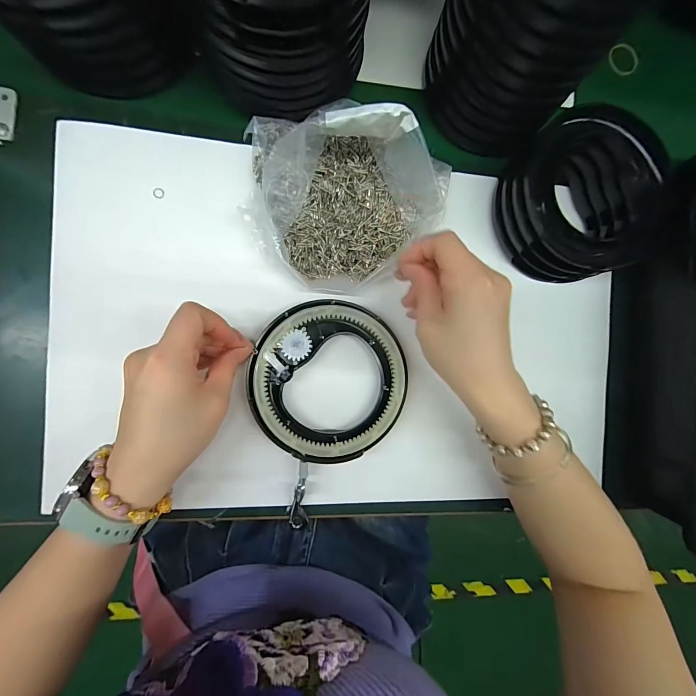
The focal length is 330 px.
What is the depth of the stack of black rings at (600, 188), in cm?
29.8
